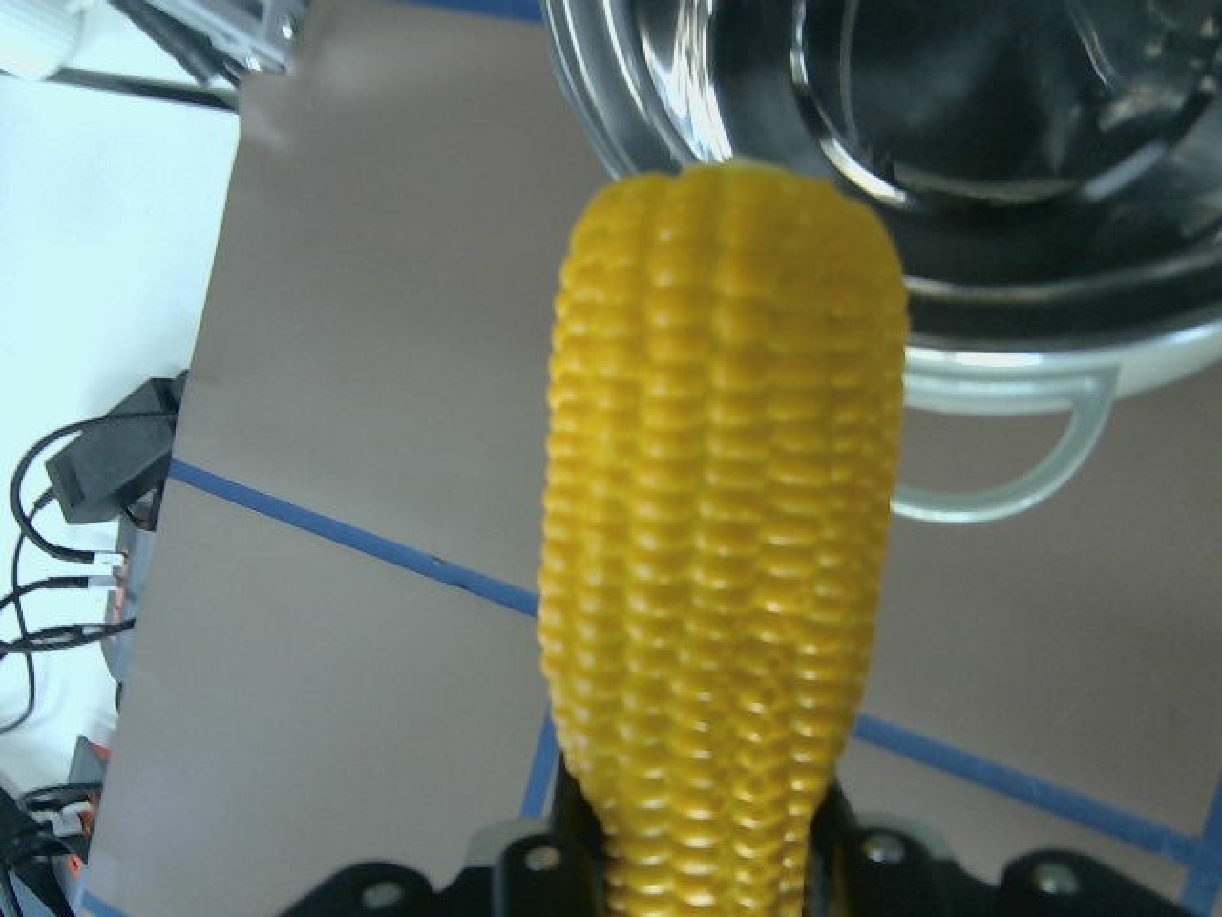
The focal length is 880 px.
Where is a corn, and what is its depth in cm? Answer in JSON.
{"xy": [728, 392], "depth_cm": 10.8}
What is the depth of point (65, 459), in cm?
52.1
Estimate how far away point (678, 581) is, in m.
0.112
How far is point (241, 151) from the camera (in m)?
0.411
